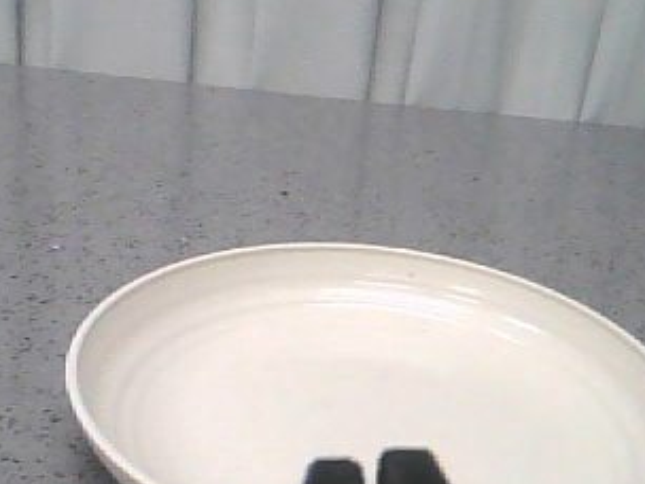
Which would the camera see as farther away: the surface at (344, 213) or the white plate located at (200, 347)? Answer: the surface at (344, 213)
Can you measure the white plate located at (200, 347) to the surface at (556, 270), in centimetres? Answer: approximately 20.5 centimetres
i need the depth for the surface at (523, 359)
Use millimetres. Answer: approximately 384 millimetres
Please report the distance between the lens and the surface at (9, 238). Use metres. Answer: approximately 0.479 metres
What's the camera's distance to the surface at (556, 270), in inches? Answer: approximately 19.8 inches
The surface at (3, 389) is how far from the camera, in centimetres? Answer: approximately 36.0 centimetres
